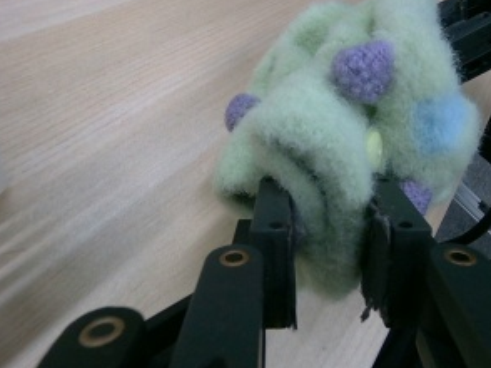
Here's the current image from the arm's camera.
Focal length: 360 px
Q: Based on this photo, what's the distance between the plush toy at (353, 111) and the purple pompom at (363, 64)? Tell me briefly.
A: Straight line: 1.2 cm.
Q: width check, the purple pompom at (363, 64) vs 3 cm: is it wider
Reply YES or NO.
A: NO.
